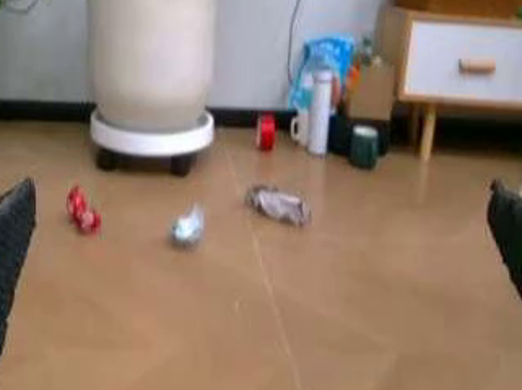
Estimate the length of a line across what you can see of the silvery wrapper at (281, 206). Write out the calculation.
Actual size ≈ 17.3 cm
Endpoints: (246, 195), (308, 215)
Size in the image = sqrt((308 - 246)^2 + (215 - 195)^2) = 65 px
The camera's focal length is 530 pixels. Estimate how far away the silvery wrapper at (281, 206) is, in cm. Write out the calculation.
Distance = focal length * actual size / size in the image = 530 * 17.3 / 65 = 141.1 cm
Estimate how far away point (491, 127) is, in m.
2.189
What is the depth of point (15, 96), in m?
2.027
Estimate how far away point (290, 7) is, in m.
1.995
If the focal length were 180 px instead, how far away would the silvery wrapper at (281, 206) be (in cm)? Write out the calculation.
Distance = focal length * actual size / size in the image = 180 * 17.3 / 65 = 47.9 cm
